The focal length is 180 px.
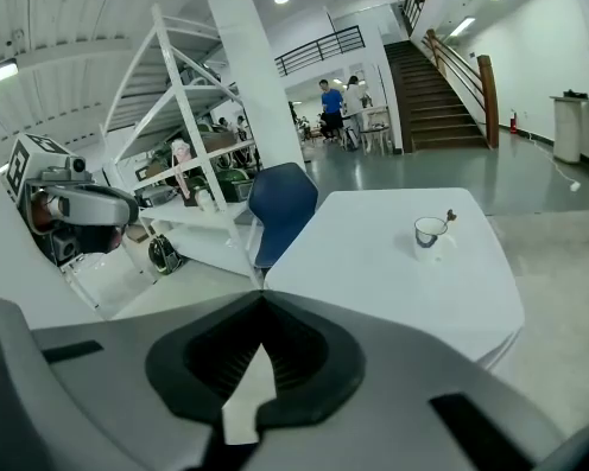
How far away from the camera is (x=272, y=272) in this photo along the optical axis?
55.5cm

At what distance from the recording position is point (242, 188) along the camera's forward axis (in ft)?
4.109

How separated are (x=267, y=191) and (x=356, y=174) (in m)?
1.717

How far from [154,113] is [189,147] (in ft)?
1.078

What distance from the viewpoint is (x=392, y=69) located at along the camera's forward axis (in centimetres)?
178.4

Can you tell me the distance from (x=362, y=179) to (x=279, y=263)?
2.015 meters

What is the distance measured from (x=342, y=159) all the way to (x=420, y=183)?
1.717m

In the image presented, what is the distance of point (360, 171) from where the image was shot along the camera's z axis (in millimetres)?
2424

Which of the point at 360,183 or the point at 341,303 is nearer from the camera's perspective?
the point at 341,303

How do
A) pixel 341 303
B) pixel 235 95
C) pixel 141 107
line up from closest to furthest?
pixel 341 303 → pixel 235 95 → pixel 141 107

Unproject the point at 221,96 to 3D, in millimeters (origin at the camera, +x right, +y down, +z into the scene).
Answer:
(-536, -1055, 1043)

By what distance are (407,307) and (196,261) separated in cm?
192.7

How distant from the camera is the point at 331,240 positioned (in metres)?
0.617

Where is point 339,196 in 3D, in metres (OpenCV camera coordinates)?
(0.224, -0.190, 0.876)

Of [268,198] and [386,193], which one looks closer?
[386,193]

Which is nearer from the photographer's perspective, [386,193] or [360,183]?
[386,193]

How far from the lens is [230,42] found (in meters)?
0.738

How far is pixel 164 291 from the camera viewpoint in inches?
57.91

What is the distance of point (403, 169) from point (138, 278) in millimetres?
3557

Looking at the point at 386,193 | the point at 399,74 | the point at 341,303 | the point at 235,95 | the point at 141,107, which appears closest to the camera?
the point at 341,303

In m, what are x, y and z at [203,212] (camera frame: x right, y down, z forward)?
(-0.686, -0.159, 1.242)

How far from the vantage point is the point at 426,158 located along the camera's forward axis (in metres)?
2.143

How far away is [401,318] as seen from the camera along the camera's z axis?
347mm
